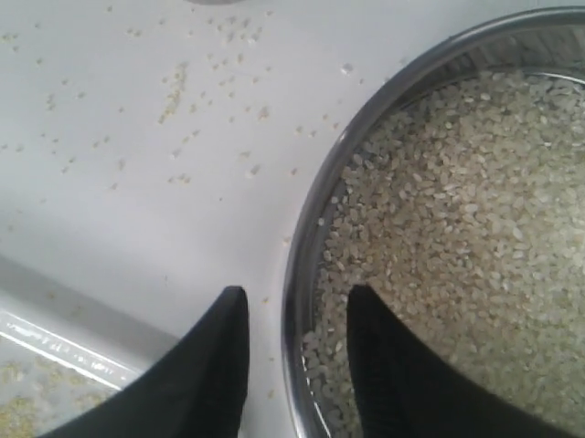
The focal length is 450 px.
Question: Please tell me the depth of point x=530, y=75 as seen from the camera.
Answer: 17.7 cm

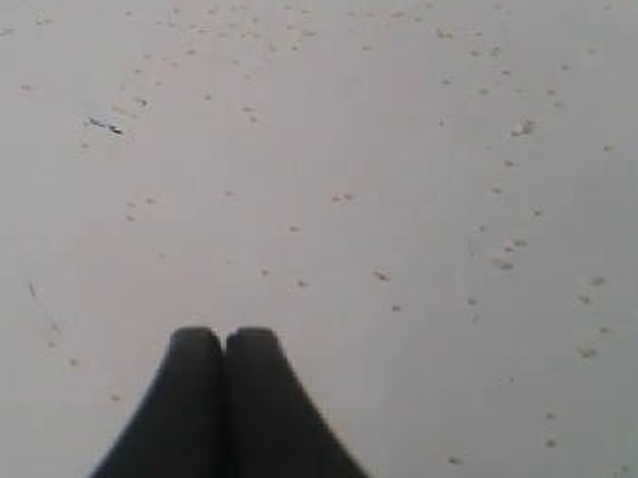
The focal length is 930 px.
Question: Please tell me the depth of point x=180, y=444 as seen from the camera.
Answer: 8.8 cm

